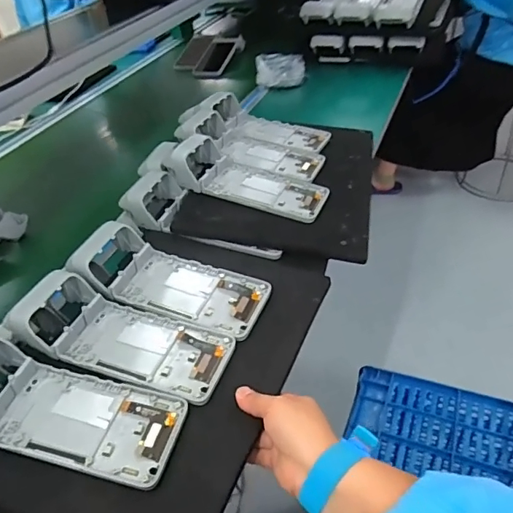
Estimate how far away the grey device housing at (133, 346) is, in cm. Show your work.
Edges: (19, 300), (218, 382)
Physical size ≈ 21.5 cm
Size in pixels = sqrt((218 - 19)^2 + (382 - 300)^2) = 215 px
Focal length ≈ 470 px
Distance = focal length * physical size / size in pixels = 470 * 21.5 / 215 = 47.0 cm
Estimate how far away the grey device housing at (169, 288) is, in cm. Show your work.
Edges: (79, 247), (257, 320)
Physical size ≈ 21.5 cm
Size in pixels = sqrt((257 - 79)^2 + (320 - 247)^2) = 192 px
Distance = focal length * physical size / size in pixels = 470 * 21.5 / 192 = 52.6 cm
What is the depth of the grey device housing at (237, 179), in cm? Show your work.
Edges: (171, 153), (317, 215)
Physical size ≈ 22.4 cm
Size in pixels = sqrt((317 - 171)^2 + (215 - 153)^2) = 159 px
Distance = focal length * physical size / size in pixels = 470 * 22.4 / 159 = 66.2 cm
